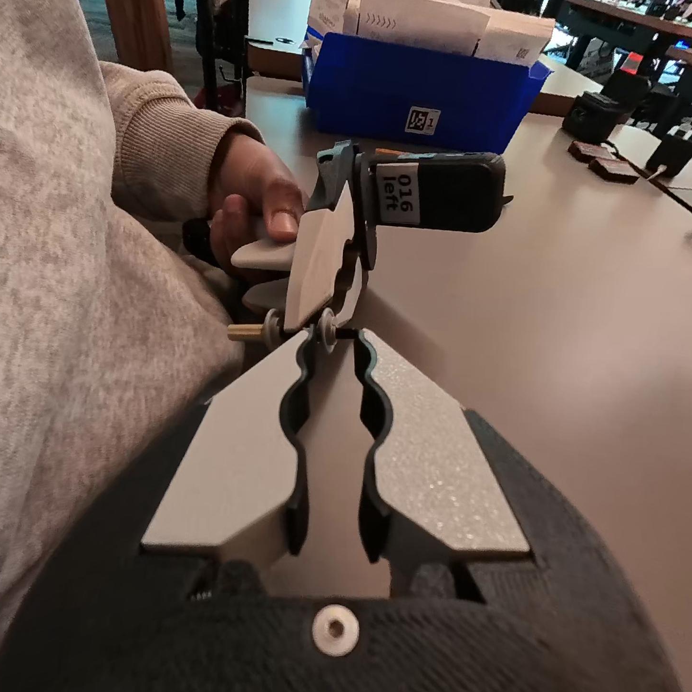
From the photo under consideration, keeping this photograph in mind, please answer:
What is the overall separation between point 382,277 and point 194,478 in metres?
0.271

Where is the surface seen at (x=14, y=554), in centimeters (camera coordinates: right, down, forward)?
(-9.5, 6.0, 10.5)

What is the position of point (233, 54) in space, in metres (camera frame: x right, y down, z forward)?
(-0.466, -1.193, 1.639)

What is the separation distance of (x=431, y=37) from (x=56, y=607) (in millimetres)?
570

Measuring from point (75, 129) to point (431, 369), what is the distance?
0.224m

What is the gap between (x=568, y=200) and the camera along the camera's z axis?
0.497 meters

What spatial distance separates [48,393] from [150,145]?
0.657 ft

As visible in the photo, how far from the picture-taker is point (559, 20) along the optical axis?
2548mm

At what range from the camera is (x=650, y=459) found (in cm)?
24.0

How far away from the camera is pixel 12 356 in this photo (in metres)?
0.099

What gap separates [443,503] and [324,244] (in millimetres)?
132

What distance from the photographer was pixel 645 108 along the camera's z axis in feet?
8.139

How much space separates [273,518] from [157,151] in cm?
25.7

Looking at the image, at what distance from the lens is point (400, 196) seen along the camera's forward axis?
26.5 centimetres

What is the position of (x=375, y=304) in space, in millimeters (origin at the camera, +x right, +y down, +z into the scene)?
(22, -31, 300)

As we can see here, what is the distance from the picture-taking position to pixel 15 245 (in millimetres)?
117

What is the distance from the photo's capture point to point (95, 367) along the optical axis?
144 millimetres

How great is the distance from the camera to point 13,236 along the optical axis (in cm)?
11.7
